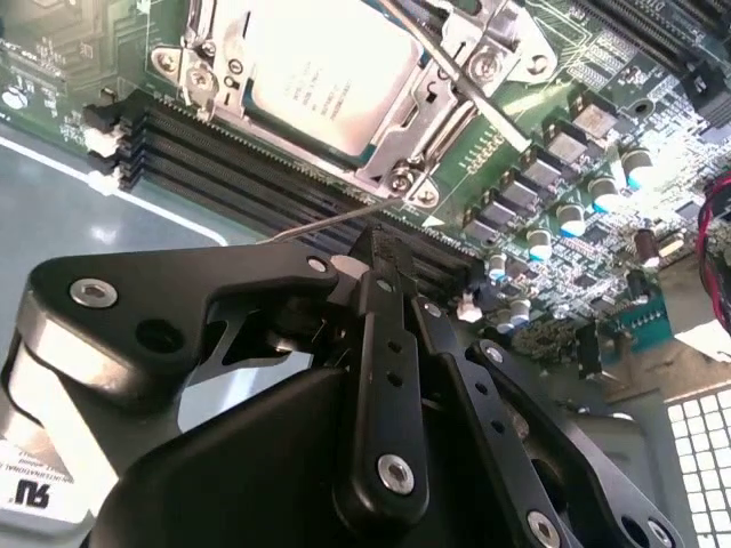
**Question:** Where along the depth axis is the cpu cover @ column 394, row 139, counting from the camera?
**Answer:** 5 in.

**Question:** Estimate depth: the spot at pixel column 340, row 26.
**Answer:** The camera is 5 in from the spot at pixel column 340, row 26.

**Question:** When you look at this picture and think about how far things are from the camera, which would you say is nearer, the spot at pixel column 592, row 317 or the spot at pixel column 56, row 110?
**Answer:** The spot at pixel column 56, row 110 is nearer.

